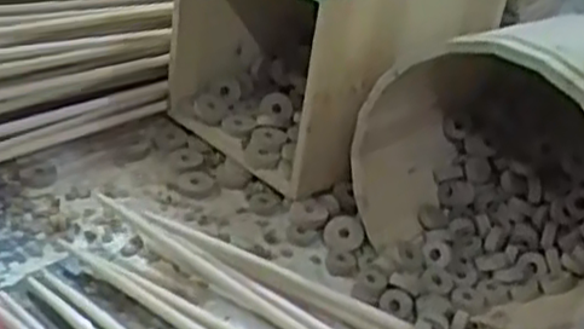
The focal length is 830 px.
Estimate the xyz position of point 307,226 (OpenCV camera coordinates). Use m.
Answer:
(0.014, 0.055, 0.736)

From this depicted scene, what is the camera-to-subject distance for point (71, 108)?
792 mm

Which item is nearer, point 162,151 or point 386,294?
point 386,294

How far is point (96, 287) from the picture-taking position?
659 mm

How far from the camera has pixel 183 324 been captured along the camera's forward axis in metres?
0.629

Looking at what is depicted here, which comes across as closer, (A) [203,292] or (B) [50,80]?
(A) [203,292]

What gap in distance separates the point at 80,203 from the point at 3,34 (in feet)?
0.549

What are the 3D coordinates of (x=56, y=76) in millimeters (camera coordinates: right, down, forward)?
(-226, -84, 783)

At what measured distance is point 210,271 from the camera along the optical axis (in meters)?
0.669

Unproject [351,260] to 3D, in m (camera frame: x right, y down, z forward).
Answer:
(0.050, 0.082, 0.713)

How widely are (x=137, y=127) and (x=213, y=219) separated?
14.6 cm

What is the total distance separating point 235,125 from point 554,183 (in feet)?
1.016

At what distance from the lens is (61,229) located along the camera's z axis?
2.365ft

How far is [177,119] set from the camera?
33.57 inches

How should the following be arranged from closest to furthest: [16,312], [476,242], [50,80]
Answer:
[16,312] < [476,242] < [50,80]

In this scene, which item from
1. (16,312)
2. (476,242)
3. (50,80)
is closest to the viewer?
(16,312)

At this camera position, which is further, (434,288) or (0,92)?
(0,92)

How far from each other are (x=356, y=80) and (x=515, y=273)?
21.1 centimetres

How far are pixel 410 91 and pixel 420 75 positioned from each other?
24 millimetres

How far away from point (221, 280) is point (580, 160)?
0.320 m

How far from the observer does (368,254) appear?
27.72 inches

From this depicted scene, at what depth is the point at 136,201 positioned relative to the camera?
767 millimetres

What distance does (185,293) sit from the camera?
670mm
